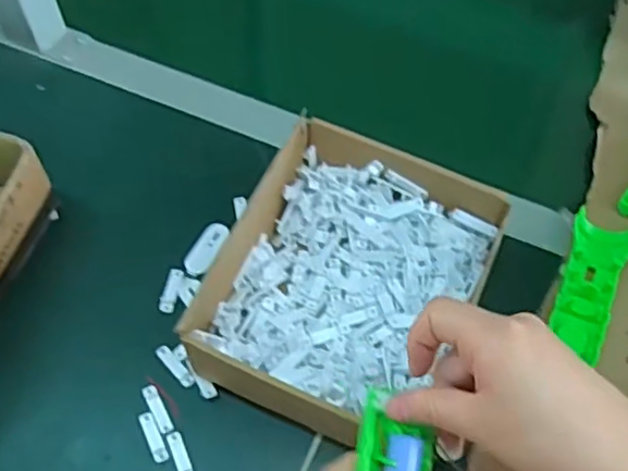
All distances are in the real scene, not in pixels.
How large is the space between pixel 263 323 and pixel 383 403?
0.172 metres

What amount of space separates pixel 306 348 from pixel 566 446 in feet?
0.758

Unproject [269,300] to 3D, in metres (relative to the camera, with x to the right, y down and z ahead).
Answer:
(-0.034, 0.051, 0.510)

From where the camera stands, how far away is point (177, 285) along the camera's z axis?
1.742 ft

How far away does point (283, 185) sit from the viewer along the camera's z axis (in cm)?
53.7

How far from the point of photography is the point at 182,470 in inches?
17.95

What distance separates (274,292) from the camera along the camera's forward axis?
516 millimetres

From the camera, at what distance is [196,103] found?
625 millimetres

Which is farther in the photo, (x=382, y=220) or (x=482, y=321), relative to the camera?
(x=382, y=220)

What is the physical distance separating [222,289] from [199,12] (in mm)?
658

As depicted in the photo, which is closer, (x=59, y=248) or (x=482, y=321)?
(x=482, y=321)

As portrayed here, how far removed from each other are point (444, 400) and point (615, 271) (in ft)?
0.877

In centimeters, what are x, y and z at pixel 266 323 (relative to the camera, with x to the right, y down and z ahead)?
(-3.6, 6.7, 49.9)

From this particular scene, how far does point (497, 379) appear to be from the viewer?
0.306 meters

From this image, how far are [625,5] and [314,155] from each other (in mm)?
410

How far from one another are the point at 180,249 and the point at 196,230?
2.2 centimetres

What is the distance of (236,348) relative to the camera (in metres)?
0.469

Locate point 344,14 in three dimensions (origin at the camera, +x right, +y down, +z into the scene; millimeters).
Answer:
(42, -286, 926)

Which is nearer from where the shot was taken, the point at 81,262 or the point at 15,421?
the point at 15,421

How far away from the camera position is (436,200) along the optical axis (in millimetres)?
532

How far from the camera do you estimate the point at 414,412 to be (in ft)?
1.105

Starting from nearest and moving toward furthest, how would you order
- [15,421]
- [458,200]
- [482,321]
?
[482,321]
[15,421]
[458,200]

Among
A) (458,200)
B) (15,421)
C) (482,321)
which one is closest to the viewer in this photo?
(482,321)
